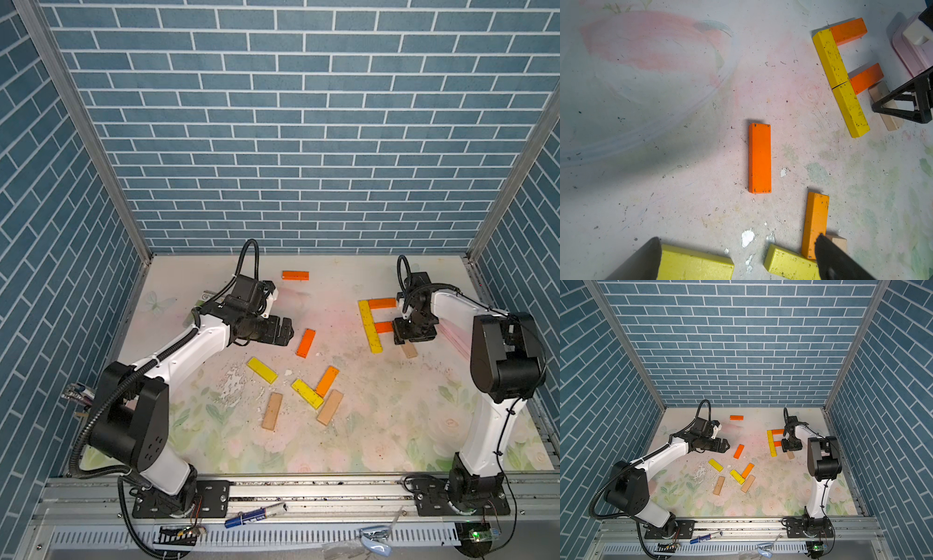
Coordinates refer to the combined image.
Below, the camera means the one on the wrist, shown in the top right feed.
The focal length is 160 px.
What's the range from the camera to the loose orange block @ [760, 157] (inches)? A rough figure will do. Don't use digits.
Eight inches
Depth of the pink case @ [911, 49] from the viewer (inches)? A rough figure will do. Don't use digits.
Twelve inches
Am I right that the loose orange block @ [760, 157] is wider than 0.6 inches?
Yes
